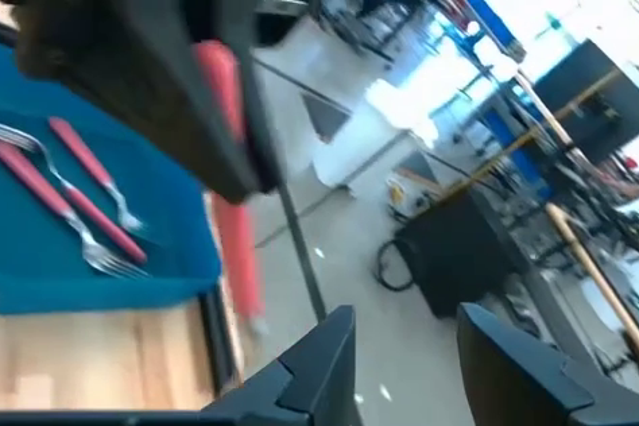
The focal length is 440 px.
Robot self-check: advance 10 centimetres in gripper direction; still short of the blue tray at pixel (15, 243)?
Yes
Where does the blue tray sit laterally compared with the fingertips (centimeters)?
32.2 centimetres left
